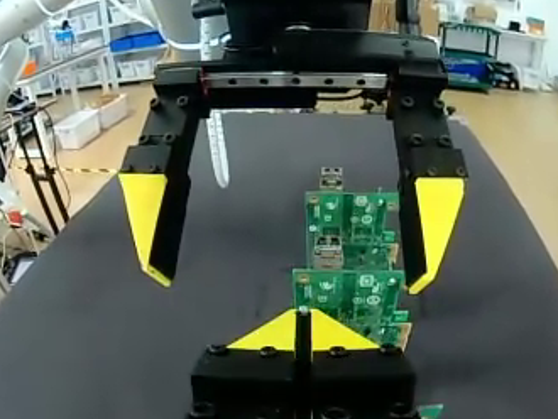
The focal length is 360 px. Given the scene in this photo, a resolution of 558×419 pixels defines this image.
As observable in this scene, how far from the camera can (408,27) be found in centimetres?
206.5

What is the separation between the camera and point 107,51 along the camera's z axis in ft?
13.385

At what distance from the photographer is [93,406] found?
0.253 meters

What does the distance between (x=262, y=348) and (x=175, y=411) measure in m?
0.230

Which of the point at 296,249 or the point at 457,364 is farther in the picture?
the point at 296,249

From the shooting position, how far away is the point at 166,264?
4.92 inches

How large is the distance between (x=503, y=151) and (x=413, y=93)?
2.499 m

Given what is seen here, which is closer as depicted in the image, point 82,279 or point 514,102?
point 82,279

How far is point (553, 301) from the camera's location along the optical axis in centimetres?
28.8

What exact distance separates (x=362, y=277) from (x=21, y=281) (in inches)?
17.91

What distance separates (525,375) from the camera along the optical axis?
23.2 centimetres

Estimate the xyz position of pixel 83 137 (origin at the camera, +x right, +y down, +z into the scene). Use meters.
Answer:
(-1.842, -0.631, 2.947)

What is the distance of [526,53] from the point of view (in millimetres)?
3356

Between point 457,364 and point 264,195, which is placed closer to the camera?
point 457,364

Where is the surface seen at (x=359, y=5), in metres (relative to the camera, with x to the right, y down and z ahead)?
(0.034, -0.090, 0.137)

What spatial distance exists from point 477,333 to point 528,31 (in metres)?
4.621

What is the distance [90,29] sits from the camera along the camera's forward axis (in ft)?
14.395
